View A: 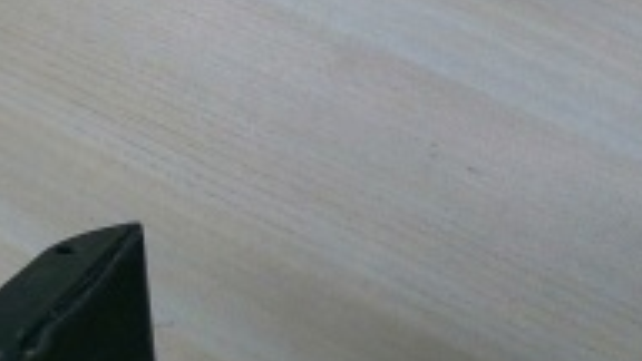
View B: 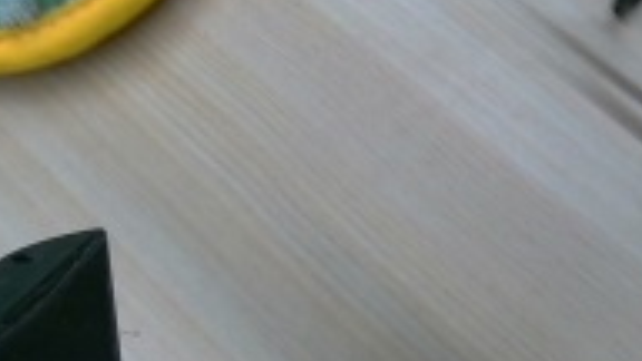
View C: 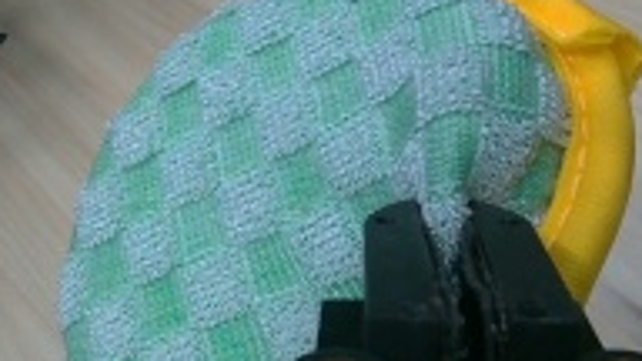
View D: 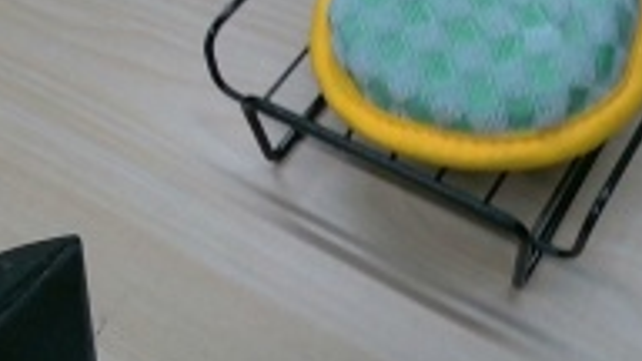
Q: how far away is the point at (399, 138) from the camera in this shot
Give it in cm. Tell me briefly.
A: The camera is separated from the point at (399, 138) by 22.5cm.
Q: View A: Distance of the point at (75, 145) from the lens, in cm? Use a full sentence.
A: The distance from the camera to the point at (75, 145) comes out to 18.0cm.
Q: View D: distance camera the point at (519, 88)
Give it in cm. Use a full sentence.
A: The point at (519, 88) has a depth from the camera of 21.4cm.
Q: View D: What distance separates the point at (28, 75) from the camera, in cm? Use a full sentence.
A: The picture puts the point at (28, 75) at a depth of 34.0cm.
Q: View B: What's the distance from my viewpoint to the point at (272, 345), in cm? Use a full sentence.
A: In camera coordinates, the point at (272, 345) has a depth of 17.3cm.
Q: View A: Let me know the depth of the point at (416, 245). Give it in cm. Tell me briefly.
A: The point at (416, 245) sits 15.9cm from the camera.
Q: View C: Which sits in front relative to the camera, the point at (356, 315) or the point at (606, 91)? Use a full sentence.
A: Looking at the point at (356, 315) and the point at (606, 91), what sits nearer the lens is the point at (356, 315).
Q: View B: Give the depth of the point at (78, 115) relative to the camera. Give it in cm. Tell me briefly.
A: The depth of the point at (78, 115) is 20.3cm.
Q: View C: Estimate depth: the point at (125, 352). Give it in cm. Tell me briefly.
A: The depth of the point at (125, 352) is 13.3cm.
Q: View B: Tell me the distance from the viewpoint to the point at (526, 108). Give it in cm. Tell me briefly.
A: The camera depth at the point at (526, 108) is 18.3cm.
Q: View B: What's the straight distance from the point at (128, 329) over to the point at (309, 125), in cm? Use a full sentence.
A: A straight line from the point at (128, 329) to the point at (309, 125) would be 6.8cm long.
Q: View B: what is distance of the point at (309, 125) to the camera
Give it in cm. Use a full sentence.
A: The camera sees the point at (309, 125) at a depth of 19.1cm.
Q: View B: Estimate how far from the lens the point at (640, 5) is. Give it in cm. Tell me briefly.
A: The point at (640, 5) sits 18.7cm from the camera.
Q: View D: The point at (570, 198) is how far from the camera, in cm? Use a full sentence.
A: The range from the camera to the point at (570, 198) is 25.7cm.
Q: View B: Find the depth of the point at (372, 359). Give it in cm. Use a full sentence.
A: Along the camera's viewing axis, the point at (372, 359) is 16.7cm out.
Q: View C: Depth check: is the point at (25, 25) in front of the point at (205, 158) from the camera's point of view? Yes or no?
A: no
